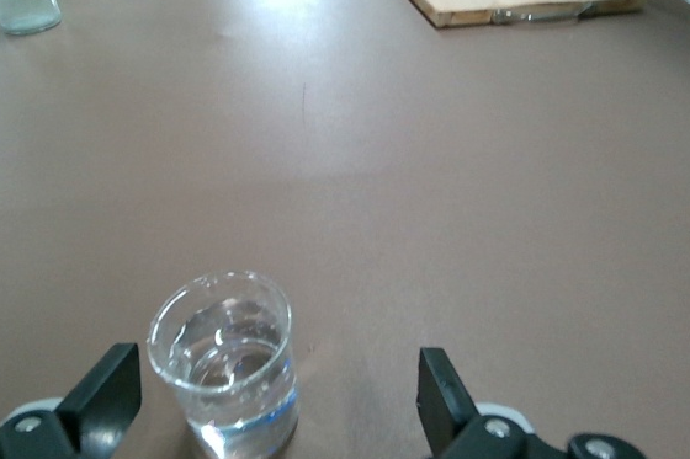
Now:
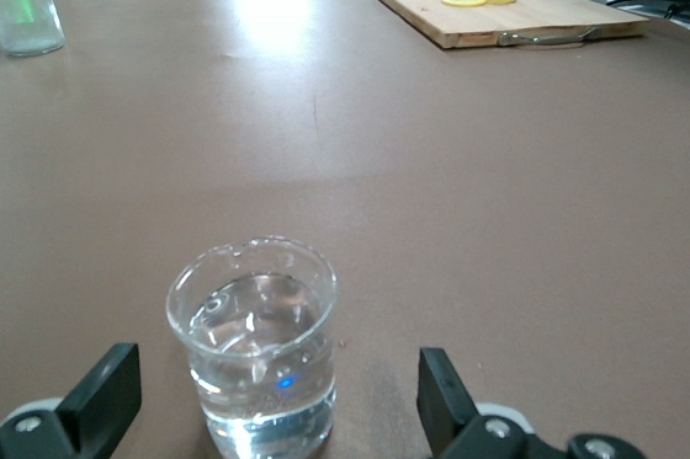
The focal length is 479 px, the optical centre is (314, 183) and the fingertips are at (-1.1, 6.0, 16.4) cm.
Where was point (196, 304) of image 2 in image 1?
[175, 332]
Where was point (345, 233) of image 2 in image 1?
[333, 235]
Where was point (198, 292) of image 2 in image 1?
[178, 320]
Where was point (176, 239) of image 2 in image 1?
[170, 241]
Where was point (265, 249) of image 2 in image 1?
[234, 281]
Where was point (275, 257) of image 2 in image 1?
[243, 288]
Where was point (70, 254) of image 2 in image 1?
[73, 255]
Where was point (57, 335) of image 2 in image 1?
[62, 334]
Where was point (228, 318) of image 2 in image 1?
[204, 335]
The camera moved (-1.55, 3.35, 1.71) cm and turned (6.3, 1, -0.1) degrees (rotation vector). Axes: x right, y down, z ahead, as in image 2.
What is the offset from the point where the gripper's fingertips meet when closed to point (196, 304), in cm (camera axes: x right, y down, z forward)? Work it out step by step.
In image 1: (175, 332)
Lens distortion: small
Corrected for the turn = (175, 332) rotated by (-6.3, -1, 0.1) degrees = (160, 393)
Parallax in y = 393 − 304 = 89 px
Pixels from centre = 393 − 183 = 210 px
Depth = (focal length × move down − pixels from centre × move ahead) ÷ parallax = (479 × 3.35 − 210 × 1.71) ÷ 89 = (1604.65 − 359.1) ÷ 89 = 1245.55 ÷ 89 = 14.0 cm
Right of the camera = (x − centre x) × depth ÷ focal length = (196 − 314) × 14.0 ÷ 479 = -3.4 cm
Down from the camera = (y − centre y) × depth ÷ focal length = (304 − 183) × 14.0 ÷ 479 = 3.5 cm
From the fingertips = (right, down, depth) − fingertips = (-3.4, 3.5, 14.0) − (-1.1, 6.0, 16.4) = (-2.3, -2.5, -2.4) cm
Between the fingers? no
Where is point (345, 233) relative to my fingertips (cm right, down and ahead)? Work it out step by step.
In image 1: (333, 235)
Lens distortion: small
Corrected for the turn = (333, 235) rotated by (-6.3, -1, 0.1) degrees = (325, 289)
Parallax in y = 289 − 233 = 56 px
Pixels from centre = 289 − 183 = 106 px
Depth = (focal length × move down − pixels from centre × move ahead) ÷ parallax = (479 × 3.35 − 106 × 1.71) ÷ 56 = (1604.65 − 181.26) ÷ 56 = 1423.39 ÷ 56 = 25.4 cm
Right of the camera = (x − centre x) × depth ÷ focal length = (345 − 314) × 25.4 ÷ 479 = 1.6 cm
Down from the camera = (y − centre y) × depth ÷ focal length = (233 − 183) × 25.4 ÷ 479 = 2.7 cm
From the fingertips = (right, down, depth) − fingertips = (1.6, 2.7, 25.4) − (-1.1, 6.0, 16.4) = (2.7, -3.3, 9.0) cm
Between the fingers? no
